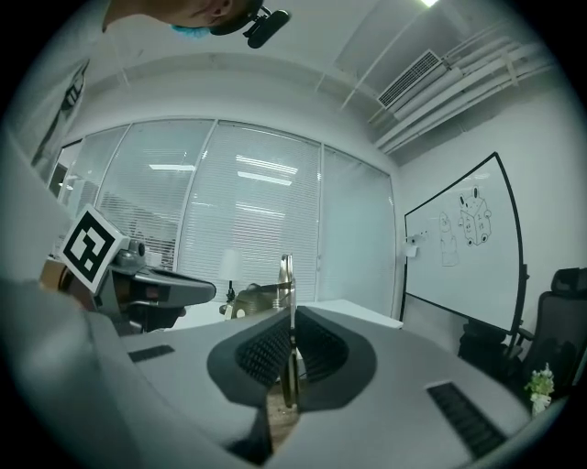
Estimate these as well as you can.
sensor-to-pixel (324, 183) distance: 1.30 metres.
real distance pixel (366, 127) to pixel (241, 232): 2.35 metres.
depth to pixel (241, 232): 1.03 metres.
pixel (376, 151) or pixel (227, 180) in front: Pixel (227, 180).
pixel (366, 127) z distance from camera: 1.69 metres.
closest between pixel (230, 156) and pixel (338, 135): Pixel (230, 156).
